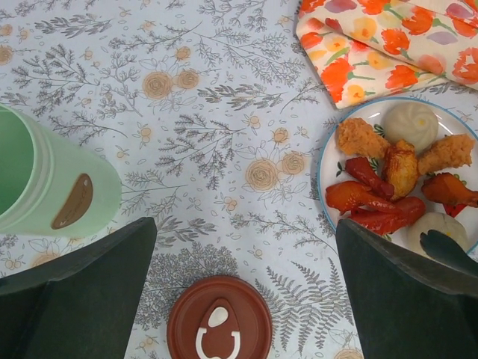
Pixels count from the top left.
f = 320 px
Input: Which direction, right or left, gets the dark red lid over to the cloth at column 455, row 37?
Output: right
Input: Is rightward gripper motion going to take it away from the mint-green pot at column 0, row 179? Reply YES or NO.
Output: YES
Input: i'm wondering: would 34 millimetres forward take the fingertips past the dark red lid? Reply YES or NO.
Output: YES
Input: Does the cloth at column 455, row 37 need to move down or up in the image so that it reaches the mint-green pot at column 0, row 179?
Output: down
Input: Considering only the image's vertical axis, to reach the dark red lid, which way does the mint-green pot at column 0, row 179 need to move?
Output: down
